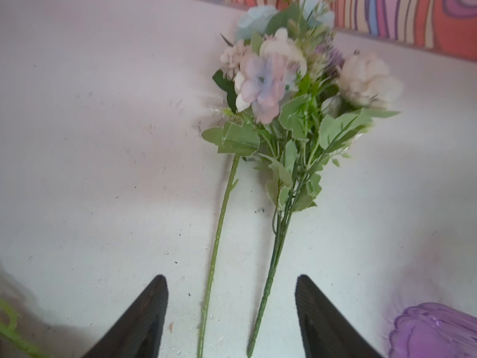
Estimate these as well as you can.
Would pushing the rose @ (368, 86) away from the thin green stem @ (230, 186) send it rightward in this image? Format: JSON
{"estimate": "yes"}

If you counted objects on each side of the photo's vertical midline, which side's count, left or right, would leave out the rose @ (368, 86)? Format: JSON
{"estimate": "left"}

